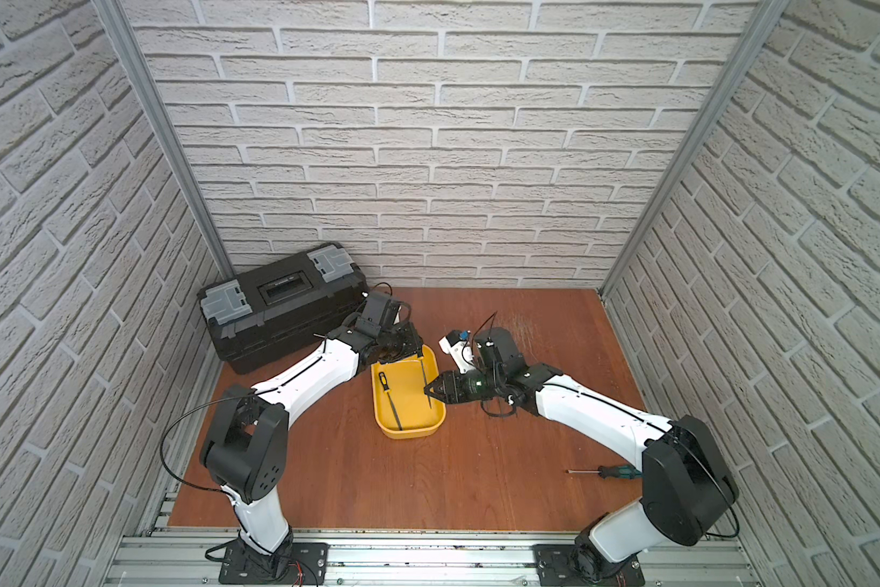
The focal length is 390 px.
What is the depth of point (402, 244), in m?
1.150
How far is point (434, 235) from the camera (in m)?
1.124
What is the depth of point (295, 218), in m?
1.078
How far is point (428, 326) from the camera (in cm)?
114.7
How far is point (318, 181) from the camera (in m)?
0.996
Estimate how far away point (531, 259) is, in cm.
118.8
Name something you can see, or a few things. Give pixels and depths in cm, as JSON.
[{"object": "black plastic toolbox", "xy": [252, 320], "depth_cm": 92.9}]
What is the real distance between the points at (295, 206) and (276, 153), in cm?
14.6
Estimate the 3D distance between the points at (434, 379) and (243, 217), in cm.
71.1
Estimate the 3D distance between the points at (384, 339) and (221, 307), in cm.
45.4
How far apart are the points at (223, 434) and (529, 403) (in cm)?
45.4
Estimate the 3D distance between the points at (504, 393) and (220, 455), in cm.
44.2
